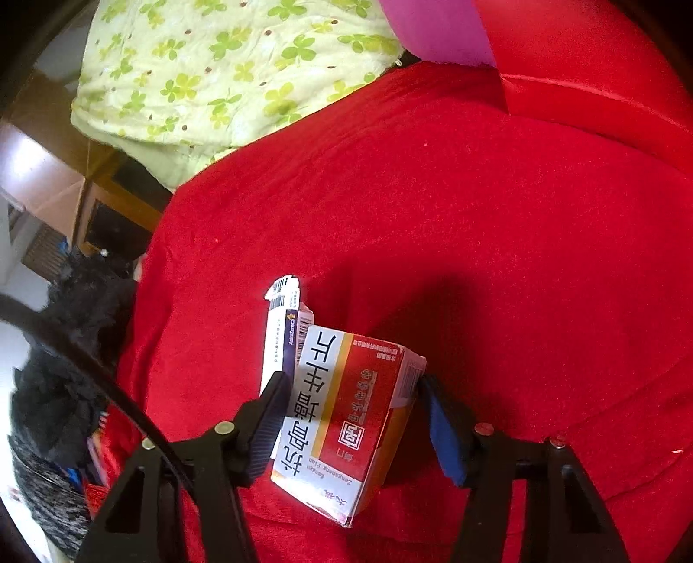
From the camera's point of view, is the surface at (438,150) or the surface at (539,140) farther away? Answer in a sentence.
I'd go with the surface at (438,150).
i need the depth for the surface at (535,113)
Tell me briefly.
Depth: 0.134 m.
Give an estimate of the distance between the surface at (444,381) and the surface at (429,116). Tell me briefly.
roughly 0.259 m
In terms of distance to the camera, which is greater: the surface at (444,381) or the surface at (471,97)? Answer in a sentence.
The surface at (471,97) is the more distant one.
Taking depth into account, what's the distance between the surface at (162,401) and the surface at (438,150)? Tell me briefly.
Looks like 0.519 m.
Is the surface at (162,401) more remote from the camera than the surface at (429,116)?
yes
Any idea how far the surface at (471,97) is from the surface at (539,140)? Tell me briefly.
Estimated: 0.114 m.
